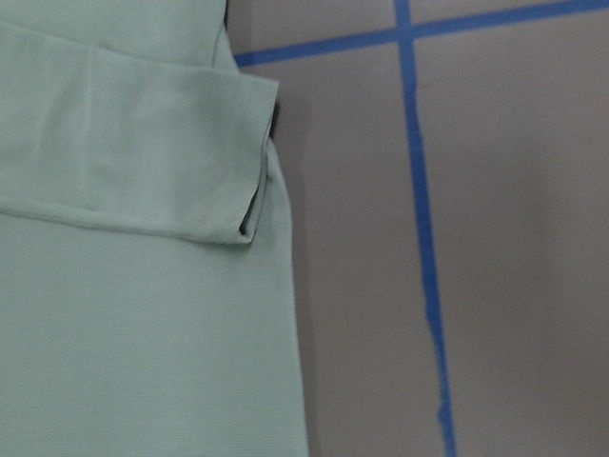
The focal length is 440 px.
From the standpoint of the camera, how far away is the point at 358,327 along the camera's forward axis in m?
0.298

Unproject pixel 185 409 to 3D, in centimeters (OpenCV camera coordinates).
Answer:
(-8.7, 13.2, 31.7)

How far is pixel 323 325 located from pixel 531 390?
0.454ft

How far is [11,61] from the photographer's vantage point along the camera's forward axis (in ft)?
1.141

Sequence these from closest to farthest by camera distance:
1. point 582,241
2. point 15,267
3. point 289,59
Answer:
point 582,241
point 289,59
point 15,267

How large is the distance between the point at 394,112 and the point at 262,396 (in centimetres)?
21.5

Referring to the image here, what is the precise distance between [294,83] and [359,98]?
0.047 metres

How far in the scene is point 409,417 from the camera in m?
0.291

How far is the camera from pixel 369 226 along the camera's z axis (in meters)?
0.298

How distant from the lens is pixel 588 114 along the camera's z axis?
276mm

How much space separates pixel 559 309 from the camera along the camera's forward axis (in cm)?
27.7

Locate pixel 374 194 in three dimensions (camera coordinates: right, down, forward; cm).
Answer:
(4.7, -2.2, 29.8)

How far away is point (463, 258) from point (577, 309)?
75mm

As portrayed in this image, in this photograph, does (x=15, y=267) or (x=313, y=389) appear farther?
(x=15, y=267)

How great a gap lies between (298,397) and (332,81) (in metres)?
0.218

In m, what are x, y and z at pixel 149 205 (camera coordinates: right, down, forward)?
(-0.114, -0.016, 0.322)

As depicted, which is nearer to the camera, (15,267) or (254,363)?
(254,363)

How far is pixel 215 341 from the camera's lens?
1.029 feet

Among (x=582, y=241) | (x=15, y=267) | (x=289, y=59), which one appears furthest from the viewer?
(x=15, y=267)

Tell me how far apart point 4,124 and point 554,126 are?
0.403 metres

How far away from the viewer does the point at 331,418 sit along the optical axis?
300 millimetres

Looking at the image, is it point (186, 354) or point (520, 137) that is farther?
point (186, 354)

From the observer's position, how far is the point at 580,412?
273mm
